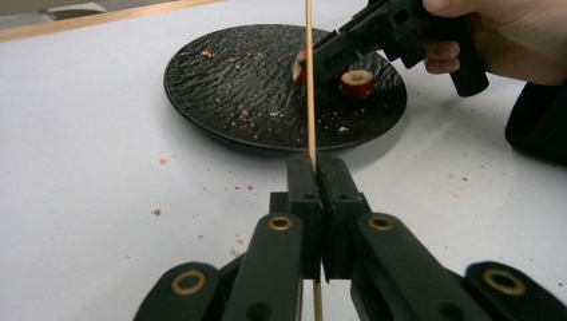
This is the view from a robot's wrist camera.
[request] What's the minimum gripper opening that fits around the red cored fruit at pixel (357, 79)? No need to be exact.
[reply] 3 cm
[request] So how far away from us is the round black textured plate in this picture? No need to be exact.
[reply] 25 cm
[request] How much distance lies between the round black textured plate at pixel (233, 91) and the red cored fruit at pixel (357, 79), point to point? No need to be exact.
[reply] 11 cm
